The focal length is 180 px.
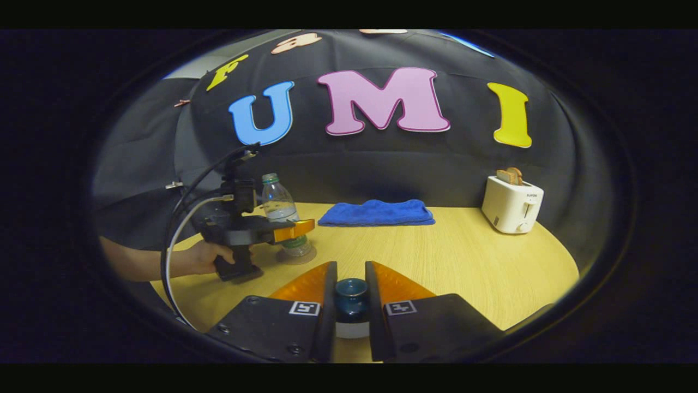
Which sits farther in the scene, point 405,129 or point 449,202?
point 449,202

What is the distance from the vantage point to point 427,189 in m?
0.568

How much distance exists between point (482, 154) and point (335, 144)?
1.662 feet

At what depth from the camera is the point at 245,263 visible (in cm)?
25.7

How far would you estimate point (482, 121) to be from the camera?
0.378m

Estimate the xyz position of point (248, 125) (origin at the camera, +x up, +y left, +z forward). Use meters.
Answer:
(0.368, 0.434, 0.586)

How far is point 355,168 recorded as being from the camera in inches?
23.52

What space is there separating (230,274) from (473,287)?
44.9cm

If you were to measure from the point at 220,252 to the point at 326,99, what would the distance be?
0.569m

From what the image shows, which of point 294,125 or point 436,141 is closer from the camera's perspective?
point 436,141

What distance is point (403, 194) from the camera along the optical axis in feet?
1.979

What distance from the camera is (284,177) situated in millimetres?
694

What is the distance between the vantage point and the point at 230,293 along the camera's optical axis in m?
0.259

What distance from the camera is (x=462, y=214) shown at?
1.687 feet

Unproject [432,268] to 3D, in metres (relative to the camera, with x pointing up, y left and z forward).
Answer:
(-0.160, -0.171, 0.309)

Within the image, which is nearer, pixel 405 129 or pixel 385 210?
pixel 405 129

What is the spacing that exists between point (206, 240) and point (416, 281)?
15.11 inches

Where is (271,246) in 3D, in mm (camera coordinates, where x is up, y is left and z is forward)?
(-151, 231, 459)

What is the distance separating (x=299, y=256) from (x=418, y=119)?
55.3cm

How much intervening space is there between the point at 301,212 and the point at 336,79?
0.580 meters

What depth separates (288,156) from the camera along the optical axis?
633 mm

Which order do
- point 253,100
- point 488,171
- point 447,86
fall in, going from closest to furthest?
point 447,86 → point 488,171 → point 253,100

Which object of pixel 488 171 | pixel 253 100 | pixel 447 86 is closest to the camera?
pixel 447 86
